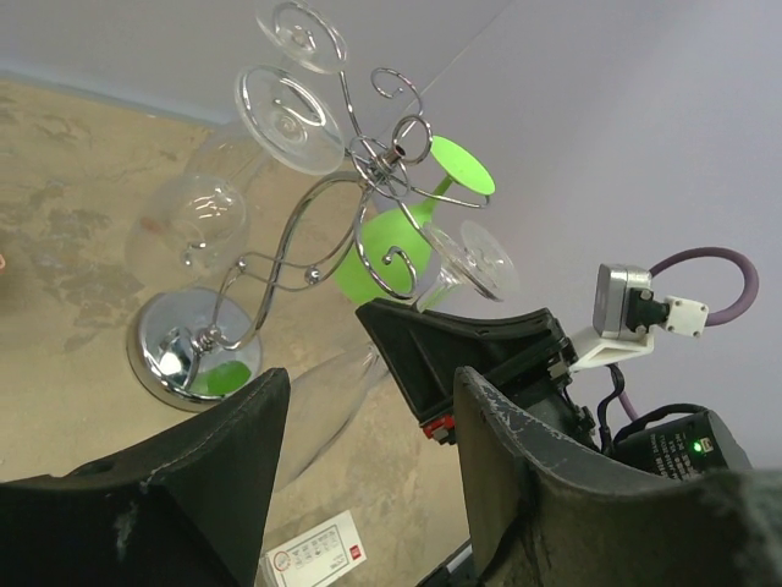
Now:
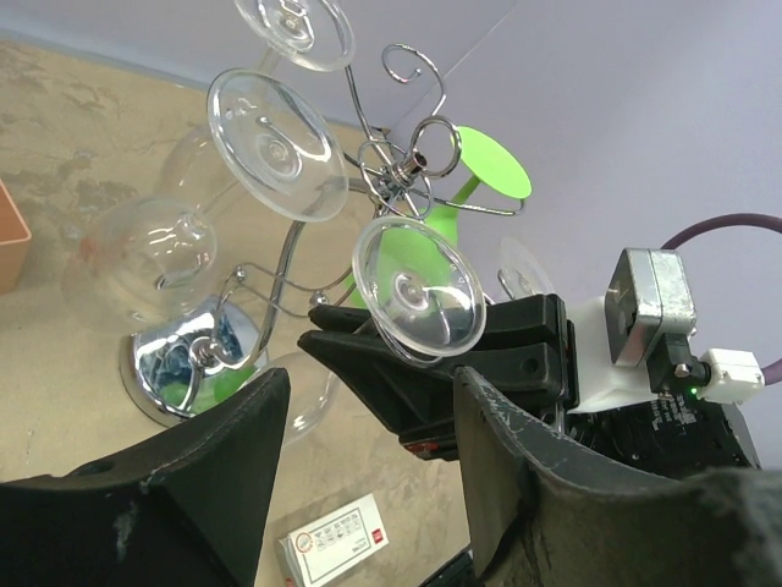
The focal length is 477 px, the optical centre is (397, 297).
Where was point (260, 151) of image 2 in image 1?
moved
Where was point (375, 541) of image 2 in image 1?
[353, 557]
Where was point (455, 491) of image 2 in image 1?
[432, 505]
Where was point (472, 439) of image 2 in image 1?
on the gripper
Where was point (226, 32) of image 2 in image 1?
[197, 64]
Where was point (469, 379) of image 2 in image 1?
on the gripper
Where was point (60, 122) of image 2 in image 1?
[32, 153]
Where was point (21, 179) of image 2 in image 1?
out of view
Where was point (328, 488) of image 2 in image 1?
[305, 507]
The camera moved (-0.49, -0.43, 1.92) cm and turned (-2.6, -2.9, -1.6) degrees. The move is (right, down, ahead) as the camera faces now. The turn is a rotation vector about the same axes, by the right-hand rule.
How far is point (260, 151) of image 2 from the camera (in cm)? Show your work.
Match in image 1: it moved, so can't triangulate
Depth: about 18.9 cm
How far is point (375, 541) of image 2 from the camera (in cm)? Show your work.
Match in image 1: (353, 557)
Lens distortion: small
Without the rotation = (353, 557) rotated by (2.6, 2.9, 1.6) degrees = (371, 528)
Disparity in y = 528 - 541 = -13 px
Pixels from centre = 528 - 297 = 231 px
Depth = (focal length * move down - pixels from centre * move ahead) / disparity = (477 * (-0.43) - 231 * 1.92) / (-13) = (-205.11 - 443.52) / (-13) = -648.63 / (-13) = 49.9 cm
